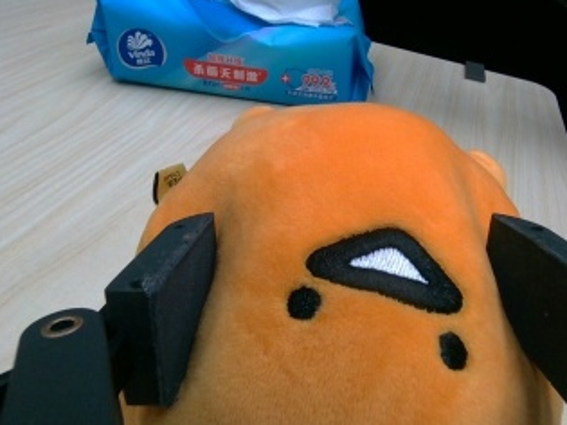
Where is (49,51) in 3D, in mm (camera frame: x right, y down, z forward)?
(-199, -138, 351)

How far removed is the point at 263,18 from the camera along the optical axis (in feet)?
0.914

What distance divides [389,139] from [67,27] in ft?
1.354

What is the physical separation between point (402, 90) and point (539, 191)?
0.153 metres

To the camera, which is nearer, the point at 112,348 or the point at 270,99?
the point at 112,348

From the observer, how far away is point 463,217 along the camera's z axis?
0.085 m

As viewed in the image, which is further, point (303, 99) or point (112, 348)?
point (303, 99)

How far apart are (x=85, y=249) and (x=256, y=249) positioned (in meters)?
0.145

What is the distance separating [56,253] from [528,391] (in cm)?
19.6

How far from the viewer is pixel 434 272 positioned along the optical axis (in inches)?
3.04

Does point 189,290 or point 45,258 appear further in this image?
point 45,258

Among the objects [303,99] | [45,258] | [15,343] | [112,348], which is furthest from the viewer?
[303,99]

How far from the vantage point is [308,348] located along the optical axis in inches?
2.83

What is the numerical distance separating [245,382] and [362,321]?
0.024 metres

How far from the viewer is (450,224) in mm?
82

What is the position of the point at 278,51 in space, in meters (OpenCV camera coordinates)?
(-0.003, -0.114, 0.277)

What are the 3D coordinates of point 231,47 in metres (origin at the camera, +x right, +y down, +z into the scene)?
(-0.036, -0.116, 0.279)

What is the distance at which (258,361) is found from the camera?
0.238ft

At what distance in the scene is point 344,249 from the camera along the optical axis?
0.258ft

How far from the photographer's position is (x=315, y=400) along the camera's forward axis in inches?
2.68

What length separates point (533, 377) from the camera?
7.7 cm

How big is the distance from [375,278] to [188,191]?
52mm

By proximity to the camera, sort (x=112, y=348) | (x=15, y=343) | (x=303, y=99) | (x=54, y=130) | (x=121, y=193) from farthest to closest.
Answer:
1. (x=303, y=99)
2. (x=54, y=130)
3. (x=121, y=193)
4. (x=15, y=343)
5. (x=112, y=348)
